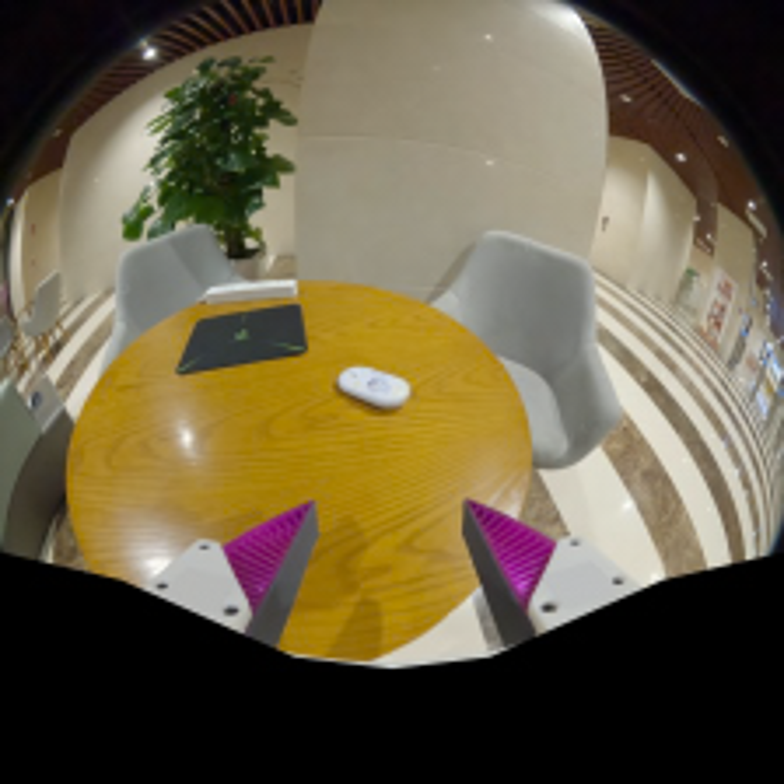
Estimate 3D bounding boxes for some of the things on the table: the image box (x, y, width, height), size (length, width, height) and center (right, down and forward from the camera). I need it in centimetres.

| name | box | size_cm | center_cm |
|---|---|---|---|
| white oval device | [340, 368, 70, 42] | [9.9, 5.3, 2.4] | [-2.5, -0.4, 42.9] |

